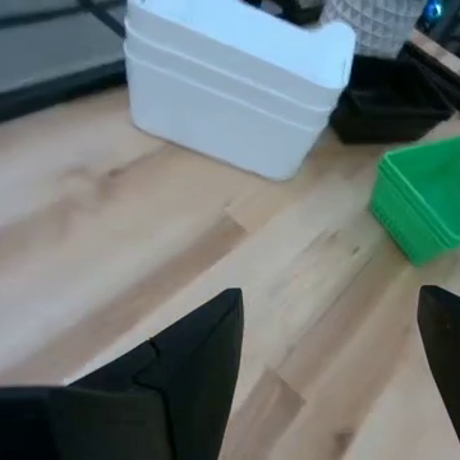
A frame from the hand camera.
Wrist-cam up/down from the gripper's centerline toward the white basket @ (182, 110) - up
